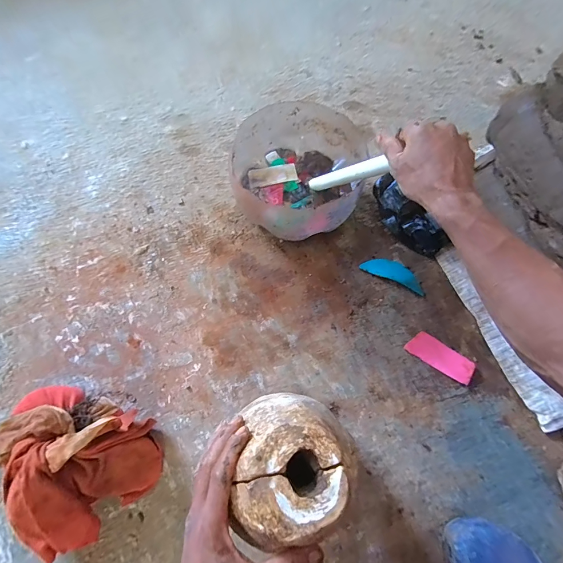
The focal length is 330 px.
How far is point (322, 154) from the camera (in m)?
0.575
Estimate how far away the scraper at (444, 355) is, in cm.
56.7
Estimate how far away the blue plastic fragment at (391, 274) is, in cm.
62.4
